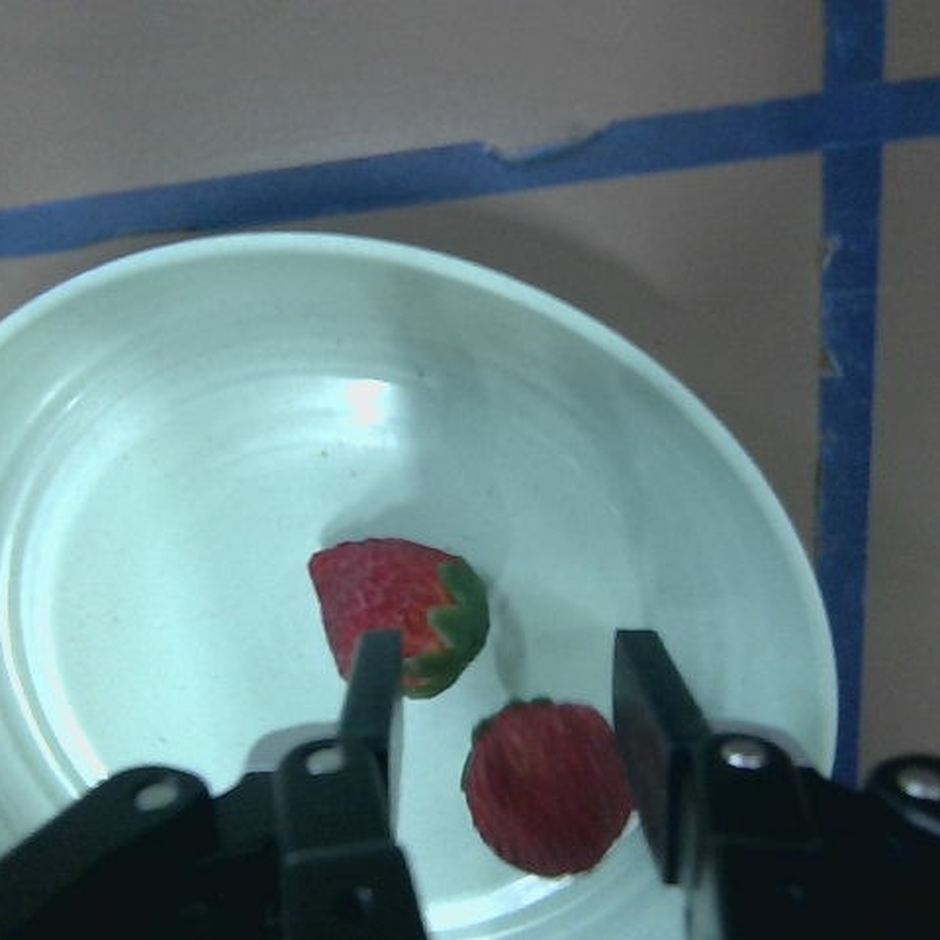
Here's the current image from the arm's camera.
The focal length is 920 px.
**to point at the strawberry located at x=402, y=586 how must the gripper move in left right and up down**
20 mm to the left, 14 mm up

